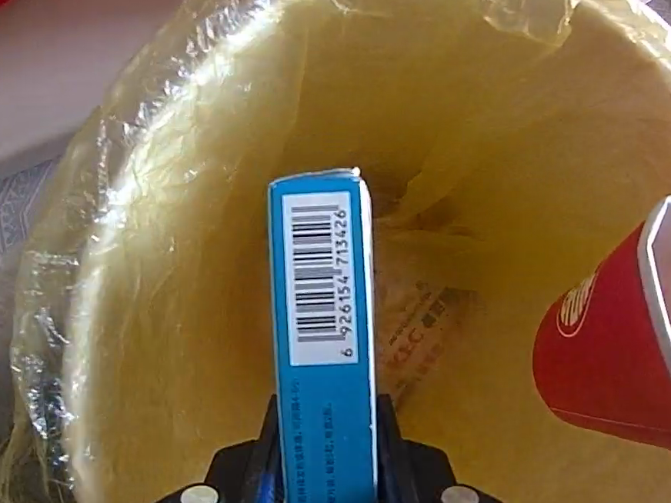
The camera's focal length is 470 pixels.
Consider two statements: the barcode at pixel 328,296 is to the right of the red paper cup at pixel 613,365, and the barcode at pixel 328,296 is to the left of the red paper cup at pixel 613,365. Which statement fails, the first claim or the second claim?
A: the first claim B: the second claim
Answer: A: the first claim
Which way should the camera pan to push the red paper cup at pixel 613,365 out of the frame as quickly as possible: left or right?
A: right B: left
Answer: B: left
